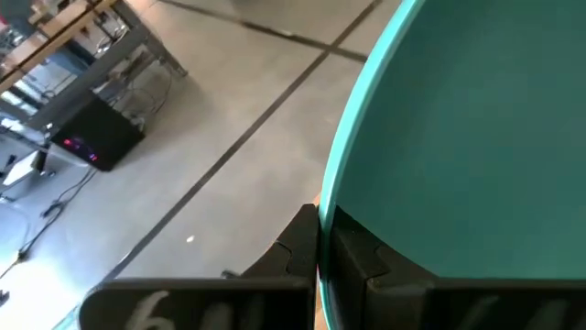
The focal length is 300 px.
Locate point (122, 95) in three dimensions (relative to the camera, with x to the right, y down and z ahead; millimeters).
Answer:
(-1774, -736, 3018)

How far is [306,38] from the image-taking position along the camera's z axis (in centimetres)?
242.0

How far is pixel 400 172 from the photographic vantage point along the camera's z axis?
114 mm

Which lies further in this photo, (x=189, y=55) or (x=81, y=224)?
(x=189, y=55)

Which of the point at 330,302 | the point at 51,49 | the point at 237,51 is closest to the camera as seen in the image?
the point at 330,302

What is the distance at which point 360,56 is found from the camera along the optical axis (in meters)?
2.050

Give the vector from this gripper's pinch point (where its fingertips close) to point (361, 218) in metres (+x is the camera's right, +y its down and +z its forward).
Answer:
(0.016, 0.001, 0.006)

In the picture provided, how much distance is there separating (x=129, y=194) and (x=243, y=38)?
5.739 ft

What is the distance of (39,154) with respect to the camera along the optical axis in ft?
9.514

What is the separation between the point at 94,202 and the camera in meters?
2.399

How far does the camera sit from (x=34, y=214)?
2.600m

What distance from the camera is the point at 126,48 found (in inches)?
102.73

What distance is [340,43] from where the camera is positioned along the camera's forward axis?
2211mm

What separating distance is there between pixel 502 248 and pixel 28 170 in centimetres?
378.5

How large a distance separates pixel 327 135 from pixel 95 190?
2.035 m

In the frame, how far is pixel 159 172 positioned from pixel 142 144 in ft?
1.571

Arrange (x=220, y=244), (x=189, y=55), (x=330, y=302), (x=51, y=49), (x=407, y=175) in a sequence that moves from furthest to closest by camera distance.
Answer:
(x=189, y=55) > (x=51, y=49) > (x=220, y=244) > (x=407, y=175) > (x=330, y=302)

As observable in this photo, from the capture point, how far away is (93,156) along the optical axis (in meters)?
2.426

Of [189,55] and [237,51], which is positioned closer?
[237,51]

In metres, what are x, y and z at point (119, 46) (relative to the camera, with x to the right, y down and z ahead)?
(-1.537, -1.061, 2.569)

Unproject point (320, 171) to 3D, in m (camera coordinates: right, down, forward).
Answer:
(0.140, 0.024, 1.676)

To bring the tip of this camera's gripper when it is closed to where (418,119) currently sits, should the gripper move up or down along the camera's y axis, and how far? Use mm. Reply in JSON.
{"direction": "up", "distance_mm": 36}

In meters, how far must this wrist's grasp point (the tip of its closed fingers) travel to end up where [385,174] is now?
0.029

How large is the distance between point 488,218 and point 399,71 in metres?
0.082

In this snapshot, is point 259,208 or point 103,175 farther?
point 103,175

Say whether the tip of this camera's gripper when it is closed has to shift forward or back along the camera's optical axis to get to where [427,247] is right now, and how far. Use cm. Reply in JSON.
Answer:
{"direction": "forward", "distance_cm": 2.0}

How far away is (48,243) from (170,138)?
4.170ft
